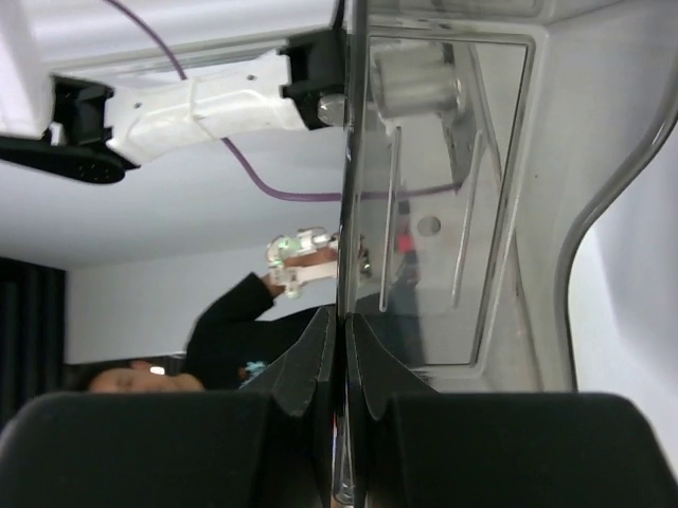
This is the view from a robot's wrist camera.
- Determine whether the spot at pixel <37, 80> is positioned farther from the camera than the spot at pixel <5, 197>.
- No.
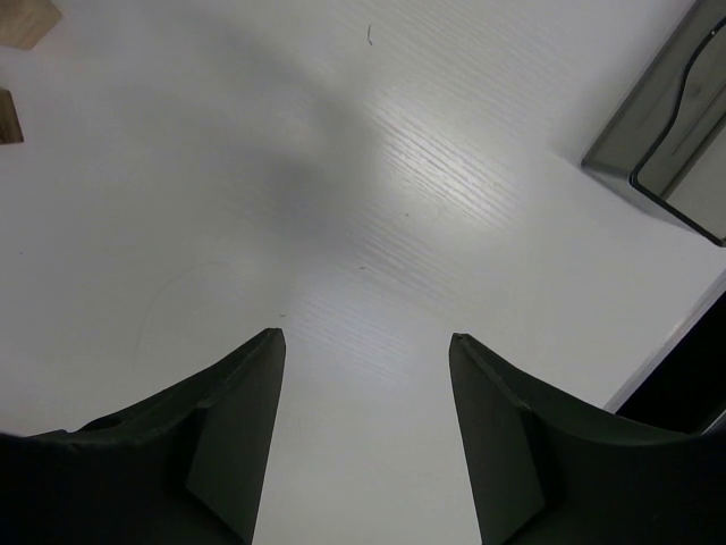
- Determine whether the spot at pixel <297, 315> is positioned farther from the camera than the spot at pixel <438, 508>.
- No.
